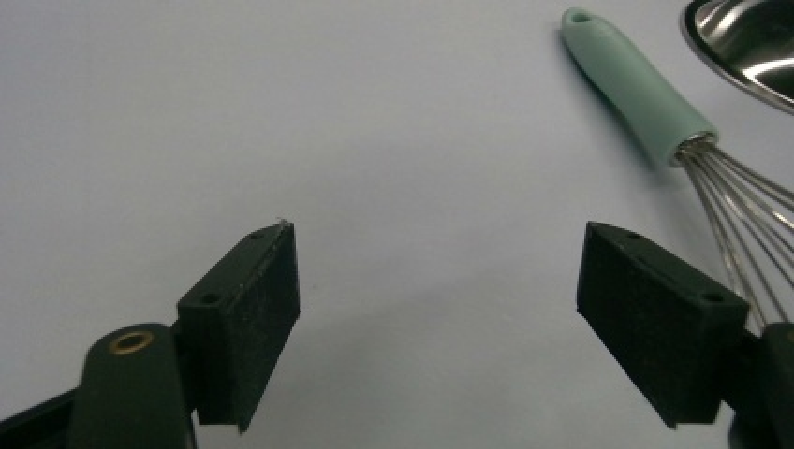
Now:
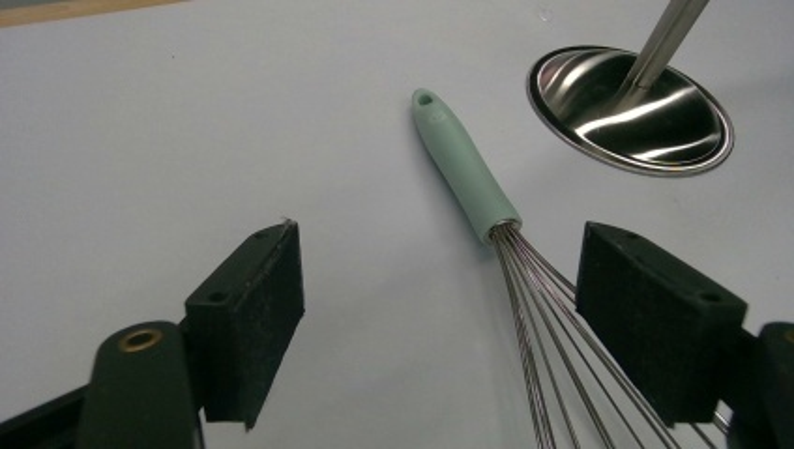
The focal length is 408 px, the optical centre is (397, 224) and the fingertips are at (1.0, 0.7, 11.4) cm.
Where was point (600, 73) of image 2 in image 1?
[774, 8]
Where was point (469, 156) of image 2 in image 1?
[643, 71]
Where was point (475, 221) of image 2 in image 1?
[652, 141]
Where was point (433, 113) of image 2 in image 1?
[591, 30]
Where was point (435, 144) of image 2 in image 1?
[595, 64]
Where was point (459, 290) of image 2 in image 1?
[633, 212]
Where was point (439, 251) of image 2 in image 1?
[605, 172]
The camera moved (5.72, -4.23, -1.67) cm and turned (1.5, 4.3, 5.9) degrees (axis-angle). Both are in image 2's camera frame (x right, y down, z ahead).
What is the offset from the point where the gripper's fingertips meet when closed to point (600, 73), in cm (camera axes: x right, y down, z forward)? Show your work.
In image 1: (774, 8)
Lens distortion: small
With the camera's turn undone = (774, 8) rotated by (-1.5, -4.3, -5.9) degrees = (695, 1)
Parallax in x = 695 - 600 = 95 px
Pixels from centre = 695 - 397 = 298 px
Depth = (focal length * move right - pixels from centre * move ahead) / parallax = (408 * 5.72 - 298 * (-1.67)) / 95 = (2333.76 - (-497.66)) / 95 = 2831.42 / 95 = 29.8 cm
Right of the camera ≈ 15.0 cm
Down from the camera ≈ -11.2 cm
Offset = (right, down, depth) - fingertips = (15.0, -11.2, 29.8) - (1.0, 0.7, 11.4) = (14.0, -11.9, 18.4) cm
Between the fingers? no
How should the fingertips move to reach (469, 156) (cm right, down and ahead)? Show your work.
In image 1: (643, 71)
Lens distortion: small
With the camera's turn undone = (643, 71) rotated by (-1.5, -4.3, -5.9) degrees = (586, 67)
Parallax in x = 586 - 469 = 117 px
Pixels from centre = 586 - 397 = 189 px
Depth = (focal length * move right - pixels from centre * move ahead) / parallax = (408 * 5.72 - 189 * (-1.67)) / 117 = (2333.76 - (-315.63)) / 117 = 2649.39 / 117 = 22.6 cm
Right of the camera = (x - centre x) * depth / focal length = (469 - 397) * 22.6 / 408 = 4.0 cm
Down from the camera = (y - centre y) * depth / focal length = (156 - 224) * 22.6 / 408 = -3.8 cm
Offset = (right, down, depth) - fingertips = (4.0, -3.8, 22.6) - (1.0, 0.7, 11.4) = (3.0, -4.5, 11.2) cm
Between the fingers? no
